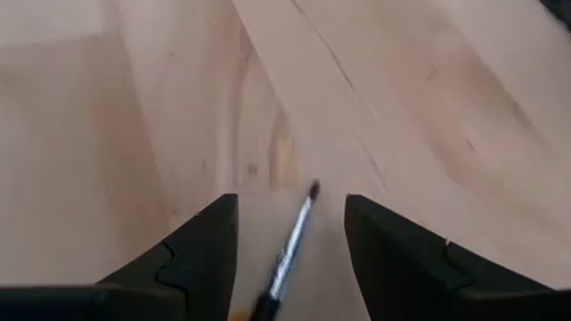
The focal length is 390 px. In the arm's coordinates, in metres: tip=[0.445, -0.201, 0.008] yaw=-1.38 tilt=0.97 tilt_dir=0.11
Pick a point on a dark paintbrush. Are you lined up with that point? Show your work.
Dark paintbrush: pixel (286, 263)
Spot straight below the gripper: (290, 223)
Offset right in the picture ~ -0.001 m
Offset up in the picture ~ -0.012 m
Picture right, in the arm's axes = (cos(yaw), sin(yaw)) = (cos(-1.38), sin(-1.38)) = (0.190, -0.982)
Picture up, in the arm's axes = (-sin(yaw), cos(yaw)) = (0.982, 0.190)
Move = offset right * picture right + offset up * picture up = -0.001 * (0.190, -0.982) + (-0.012) * (0.982, 0.190) = (-0.012, -0.001) m
New position = tip + move = (0.445, -0.201) + (-0.012, -0.001) = (0.433, -0.202) m
Length of the move = sqrt((-0.012)**2 + (-0.001)**2) = 0.012 m
Lined up (within 0.02 m)? 0.012 < 0.02, so yes
